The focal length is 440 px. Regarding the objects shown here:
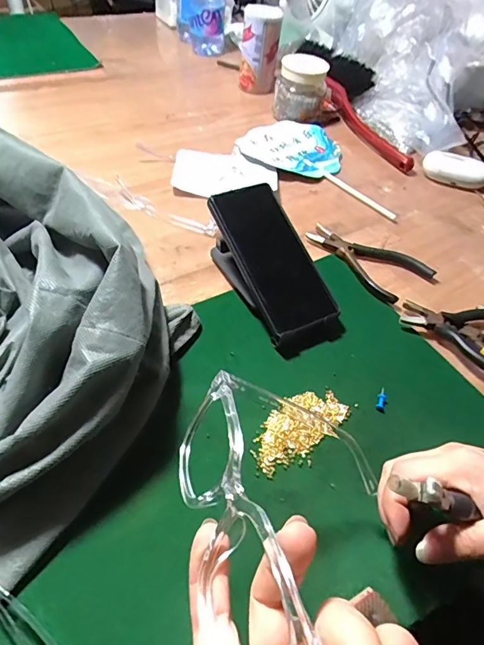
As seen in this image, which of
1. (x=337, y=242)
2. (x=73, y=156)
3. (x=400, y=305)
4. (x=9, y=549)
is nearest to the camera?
(x=9, y=549)

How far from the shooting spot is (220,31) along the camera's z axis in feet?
2.825

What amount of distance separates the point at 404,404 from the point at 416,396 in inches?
0.69

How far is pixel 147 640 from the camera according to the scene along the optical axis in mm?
267

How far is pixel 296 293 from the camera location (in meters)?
0.419

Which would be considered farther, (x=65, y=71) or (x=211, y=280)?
(x=65, y=71)

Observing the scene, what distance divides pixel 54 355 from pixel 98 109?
0.549m

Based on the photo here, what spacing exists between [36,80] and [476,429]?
33.10 inches

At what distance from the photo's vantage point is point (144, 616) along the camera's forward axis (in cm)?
27.4

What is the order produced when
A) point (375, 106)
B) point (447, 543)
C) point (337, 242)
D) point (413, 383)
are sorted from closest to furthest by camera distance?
1. point (447, 543)
2. point (413, 383)
3. point (337, 242)
4. point (375, 106)

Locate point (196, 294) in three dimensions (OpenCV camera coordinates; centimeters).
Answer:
(-4.8, -2.9, 45.1)

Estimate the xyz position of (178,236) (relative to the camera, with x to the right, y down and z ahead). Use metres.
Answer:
(-0.075, -0.101, 0.511)

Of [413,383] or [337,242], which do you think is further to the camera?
[337,242]

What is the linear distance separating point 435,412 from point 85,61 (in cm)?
84.0

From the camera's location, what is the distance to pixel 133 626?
270 millimetres

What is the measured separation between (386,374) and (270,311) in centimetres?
12.4

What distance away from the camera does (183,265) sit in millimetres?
480

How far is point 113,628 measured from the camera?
0.268 meters

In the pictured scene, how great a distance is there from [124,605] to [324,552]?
13.8 centimetres

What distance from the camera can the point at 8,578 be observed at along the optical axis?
0.875 feet

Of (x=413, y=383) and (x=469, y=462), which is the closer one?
(x=469, y=462)

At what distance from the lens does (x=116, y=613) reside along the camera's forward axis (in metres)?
0.273

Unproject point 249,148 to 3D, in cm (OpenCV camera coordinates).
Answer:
(1.1, -25.9, 64.7)
